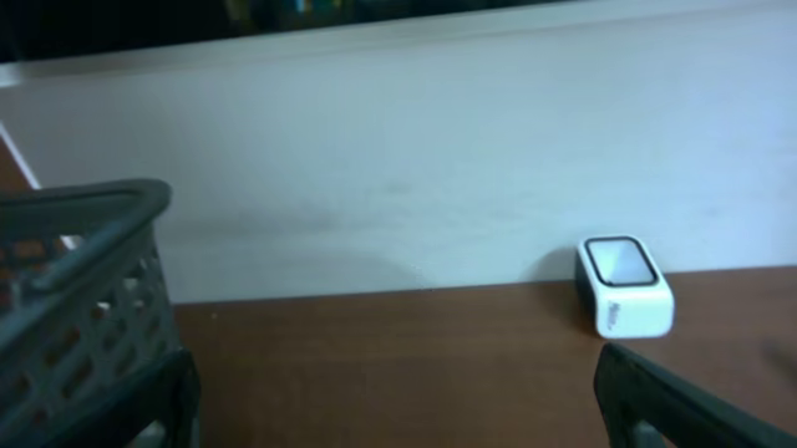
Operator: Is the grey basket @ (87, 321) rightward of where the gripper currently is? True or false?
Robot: false
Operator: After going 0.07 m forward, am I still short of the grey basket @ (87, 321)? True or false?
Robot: true
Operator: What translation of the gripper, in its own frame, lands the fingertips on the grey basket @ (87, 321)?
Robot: 0.176 m to the left, 0.076 m down, 0.108 m forward
